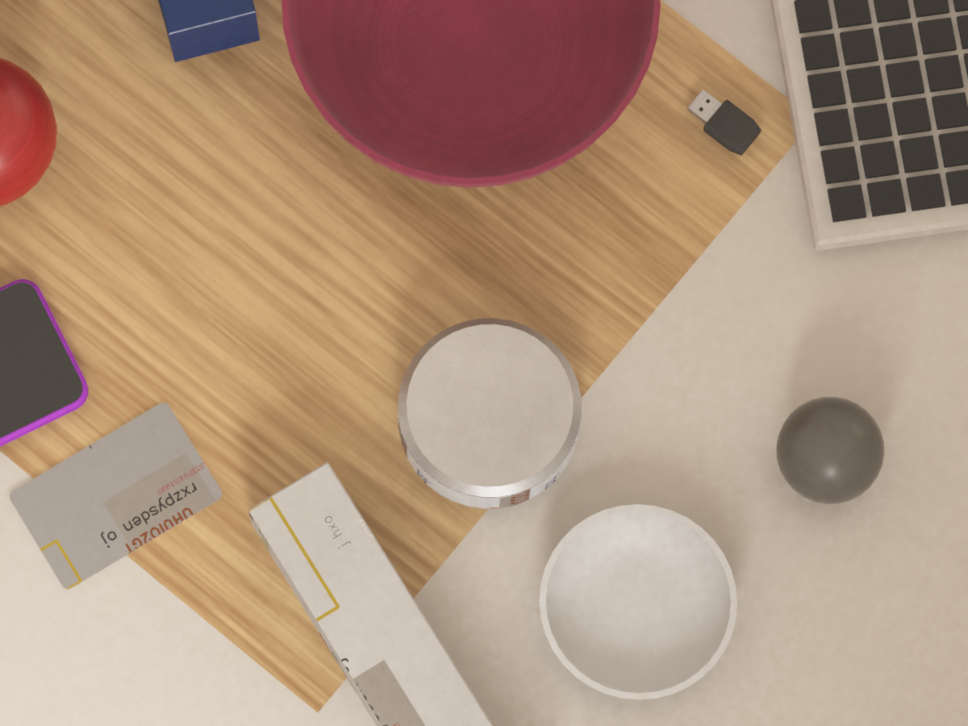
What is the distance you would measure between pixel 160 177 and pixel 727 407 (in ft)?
0.956

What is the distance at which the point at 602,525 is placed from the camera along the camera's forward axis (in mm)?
1675

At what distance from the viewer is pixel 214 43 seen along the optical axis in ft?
5.681

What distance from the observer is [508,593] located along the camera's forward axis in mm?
1684

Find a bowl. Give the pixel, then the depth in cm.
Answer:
(638,602), 168.0 cm

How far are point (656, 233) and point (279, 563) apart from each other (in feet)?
0.795

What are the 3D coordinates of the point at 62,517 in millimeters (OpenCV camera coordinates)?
(-197, 72, 1689)

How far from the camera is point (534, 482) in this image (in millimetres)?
1664

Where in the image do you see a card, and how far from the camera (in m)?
[115,495], 1.691 m

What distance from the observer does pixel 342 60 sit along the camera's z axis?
1.727 m

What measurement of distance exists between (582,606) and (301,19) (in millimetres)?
306

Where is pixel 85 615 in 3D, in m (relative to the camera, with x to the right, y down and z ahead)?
(-0.185, 0.117, 1.679)

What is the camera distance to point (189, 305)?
1.715 meters

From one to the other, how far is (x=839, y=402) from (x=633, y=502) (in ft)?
0.356

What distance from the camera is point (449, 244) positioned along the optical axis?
5.654 feet

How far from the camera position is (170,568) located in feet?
5.527
